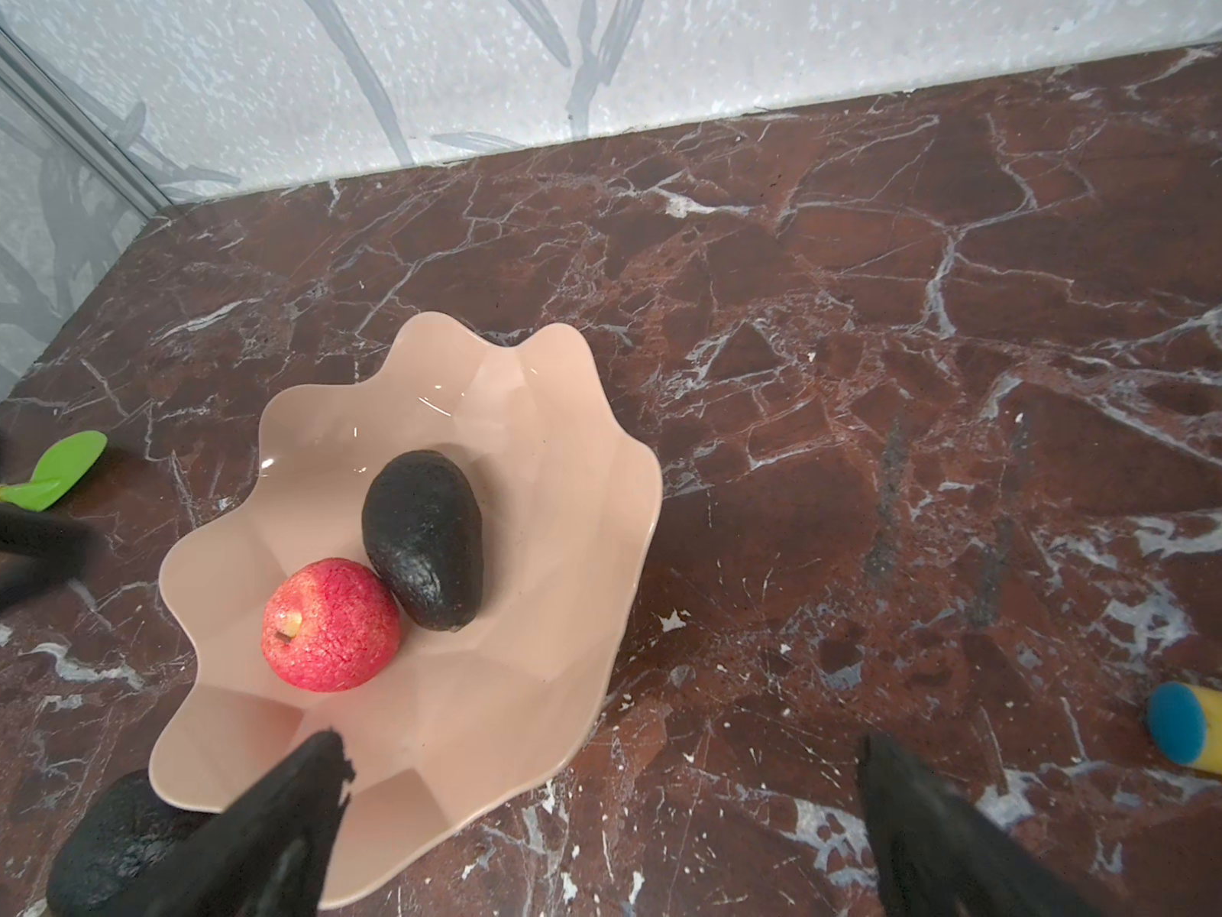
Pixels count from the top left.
Does the dark bumpy avocado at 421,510 have a width below 0.075 meters? Answer: yes
Relative to the dark bumpy avocado at 421,510, how far left/right, up/down and forward/back is the apple at 329,632, using the camera's directions? Answer: 0.033 meters left, 0.048 meters down, 0.023 meters back
The fruit bowl at 476,714 won't move. To reach it, does the dark bumpy avocado go up or down in the image? Answer: down
